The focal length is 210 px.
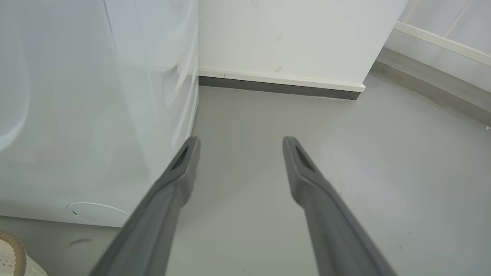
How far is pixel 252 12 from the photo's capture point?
26.69 inches

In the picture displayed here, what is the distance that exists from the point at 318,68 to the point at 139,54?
75.2 centimetres

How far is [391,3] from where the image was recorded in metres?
0.659

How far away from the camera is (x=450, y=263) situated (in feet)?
1.626

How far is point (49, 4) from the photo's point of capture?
0.426 feet

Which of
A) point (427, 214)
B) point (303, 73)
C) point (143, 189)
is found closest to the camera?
point (143, 189)

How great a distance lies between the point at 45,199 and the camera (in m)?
0.334

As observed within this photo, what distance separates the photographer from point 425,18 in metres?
1.122

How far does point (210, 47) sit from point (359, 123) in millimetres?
645

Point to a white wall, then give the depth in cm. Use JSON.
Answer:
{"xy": [285, 23], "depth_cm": 70.0}

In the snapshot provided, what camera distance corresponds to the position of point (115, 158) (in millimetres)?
255

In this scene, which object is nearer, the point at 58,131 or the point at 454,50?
the point at 58,131

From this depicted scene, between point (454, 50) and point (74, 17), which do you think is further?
point (454, 50)

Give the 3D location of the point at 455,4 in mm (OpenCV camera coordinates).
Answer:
(1079, -682, 1022)

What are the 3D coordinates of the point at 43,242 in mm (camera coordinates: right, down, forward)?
(-409, 213, 399)

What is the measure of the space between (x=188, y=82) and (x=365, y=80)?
0.967 metres

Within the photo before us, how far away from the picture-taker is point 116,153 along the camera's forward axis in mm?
247

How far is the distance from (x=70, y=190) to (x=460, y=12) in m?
1.703
